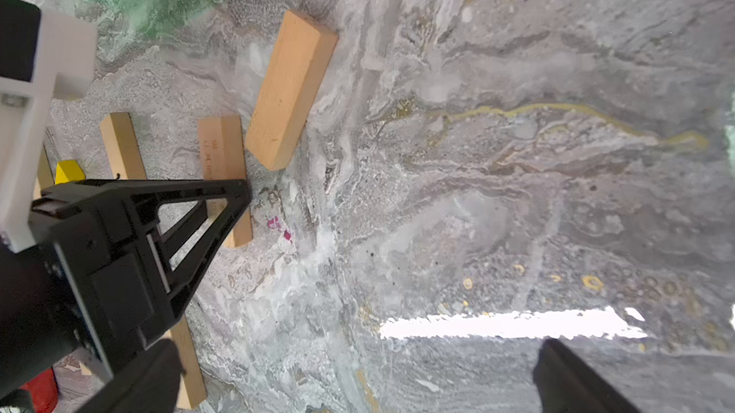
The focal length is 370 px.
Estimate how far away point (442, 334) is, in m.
0.17
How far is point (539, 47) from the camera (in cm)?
13.0
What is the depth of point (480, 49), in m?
0.14
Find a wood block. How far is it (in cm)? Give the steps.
Pixel: (307, 41)
Edges: (264, 166), (313, 20)
Span in the image = √((313 − 264)² + (166 − 20)²) = 154 px
Physical span ≈ 7.5 cm
Distance from the camera = focal length × physical span ÷ span in the image = 370 × 7.5 ÷ 154 = 18.0 cm
